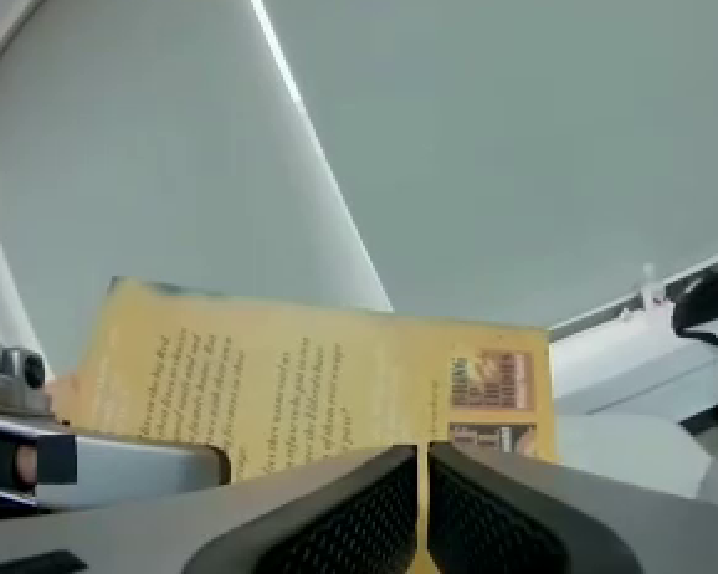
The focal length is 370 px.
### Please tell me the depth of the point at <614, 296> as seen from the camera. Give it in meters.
1.025 meters

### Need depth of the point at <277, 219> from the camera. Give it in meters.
1.261 meters

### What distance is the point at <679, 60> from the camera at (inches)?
30.3 inches

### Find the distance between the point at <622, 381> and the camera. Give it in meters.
0.888 meters

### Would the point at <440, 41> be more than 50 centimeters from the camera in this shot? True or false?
true

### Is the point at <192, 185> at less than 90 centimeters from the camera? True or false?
false

